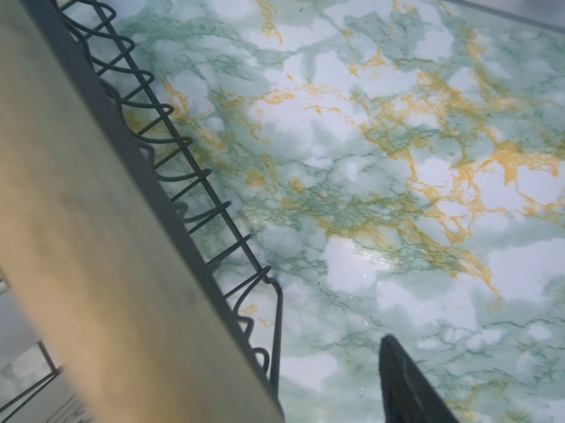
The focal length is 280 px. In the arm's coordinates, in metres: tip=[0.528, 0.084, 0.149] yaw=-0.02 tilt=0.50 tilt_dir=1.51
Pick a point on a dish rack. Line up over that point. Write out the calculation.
Dish rack: pixel (85, 15)
Where the gripper would land: (296, 266)
Error right in the image ~ -0.173 m
Error up in the image ~ 0.189 m
Image right, in the arm's axes = (cos(yaw), sin(yaw)) = (cos(-0.02), sin(-0.02)) = (1.000, -0.020)
Image up, in the arm's axes = (-sin(yaw), cos(yaw)) = (0.020, 1.000)
Move = error right * image right + error up * image up = -0.173 * (1.000, -0.020) + 0.189 * (0.020, 1.000) = (-0.169, 0.192) m
Goal = tip + move = (0.528, 0.084) + (-0.169, 0.192) = (0.359, 0.276) m
Distance to move = sqrt((-0.169)**2 + 0.192**2) = 0.256 m
Already lined up (within 0.02 m)? 0.256 >= 0.02, so no
